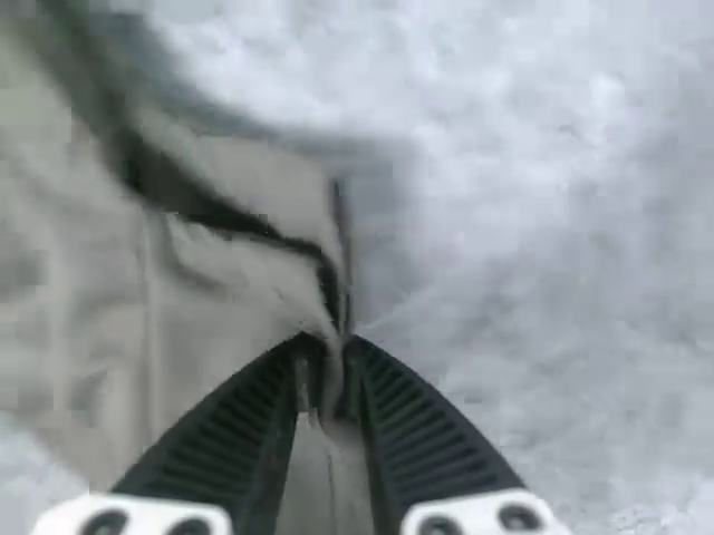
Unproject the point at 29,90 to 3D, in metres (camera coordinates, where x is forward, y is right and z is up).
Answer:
(0.126, -0.085, 0.045)

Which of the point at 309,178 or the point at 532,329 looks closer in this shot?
the point at 309,178

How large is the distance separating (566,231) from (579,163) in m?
0.020

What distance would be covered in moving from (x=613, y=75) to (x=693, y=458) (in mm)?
143

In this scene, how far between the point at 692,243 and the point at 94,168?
0.553ft

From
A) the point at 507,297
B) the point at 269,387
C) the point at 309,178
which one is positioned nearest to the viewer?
the point at 269,387

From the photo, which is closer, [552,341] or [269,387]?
[269,387]

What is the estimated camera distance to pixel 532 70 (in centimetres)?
12.6

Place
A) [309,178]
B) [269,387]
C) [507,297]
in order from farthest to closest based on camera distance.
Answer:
[507,297]
[309,178]
[269,387]

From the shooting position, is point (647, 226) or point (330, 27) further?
point (647, 226)

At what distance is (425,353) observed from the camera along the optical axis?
0.165 meters

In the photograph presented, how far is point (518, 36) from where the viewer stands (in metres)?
0.123

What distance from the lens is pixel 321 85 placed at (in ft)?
0.422

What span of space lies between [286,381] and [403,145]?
68mm

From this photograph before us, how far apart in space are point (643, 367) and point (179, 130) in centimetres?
15.8

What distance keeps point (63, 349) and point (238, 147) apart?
0.089 meters

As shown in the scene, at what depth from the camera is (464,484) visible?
0.272 feet

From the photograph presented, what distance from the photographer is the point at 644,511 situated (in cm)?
19.5

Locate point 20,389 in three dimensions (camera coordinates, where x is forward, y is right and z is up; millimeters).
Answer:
(165, -114, -40)

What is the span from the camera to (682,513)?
0.196m

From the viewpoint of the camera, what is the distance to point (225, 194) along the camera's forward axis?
0.445ft

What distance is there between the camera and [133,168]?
0.448 feet

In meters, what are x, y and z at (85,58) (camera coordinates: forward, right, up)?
(0.124, -0.070, 0.052)
